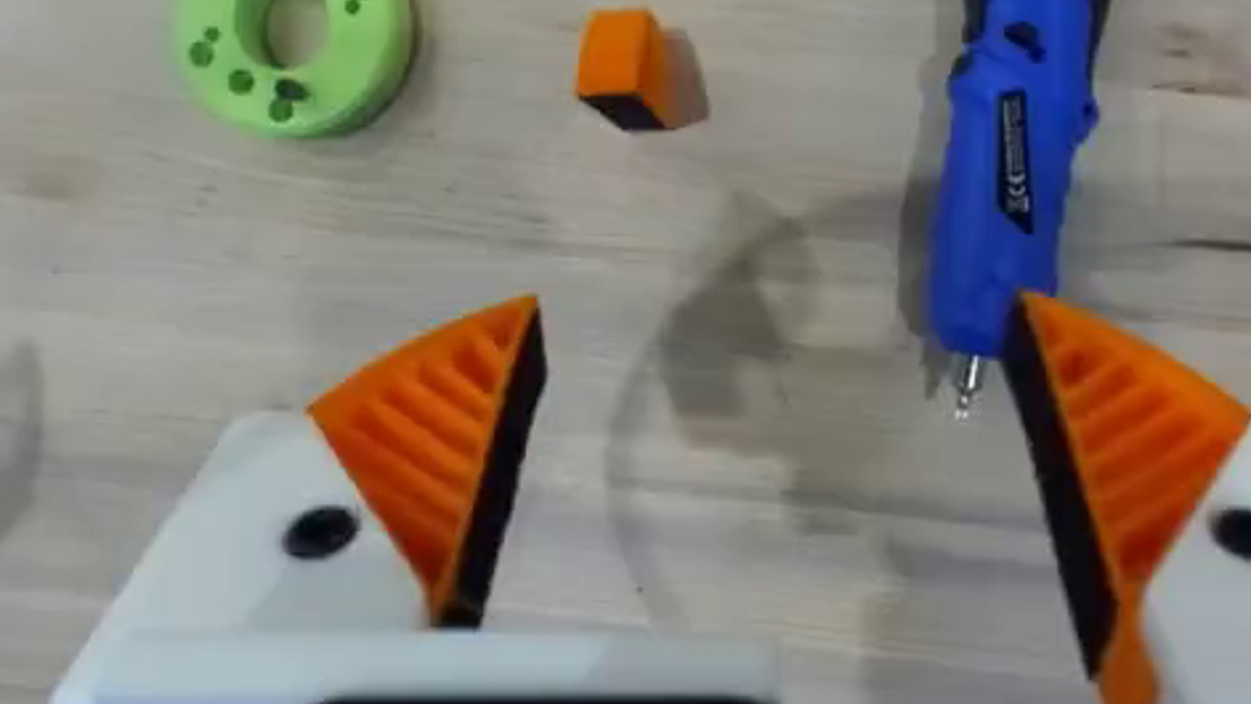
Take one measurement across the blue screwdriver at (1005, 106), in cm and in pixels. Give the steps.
True span ≈ 5.5 cm
Endpoints: (948, 99), (1096, 117)
Span in the image = sqrt((1096 - 948)^2 + (117 - 99)^2) = 149 px
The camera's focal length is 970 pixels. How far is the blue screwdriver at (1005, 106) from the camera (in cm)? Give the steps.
Distance = focal length * true span / span in the image = 970 * 5.5 / 149 = 35.8 cm
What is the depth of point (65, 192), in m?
0.40
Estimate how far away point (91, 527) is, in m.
0.40
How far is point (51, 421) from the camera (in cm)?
40.3
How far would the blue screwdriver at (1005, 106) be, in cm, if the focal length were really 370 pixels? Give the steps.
Distance = focal length * true span / span in the image = 370 * 5.5 / 149 = 13.7 cm
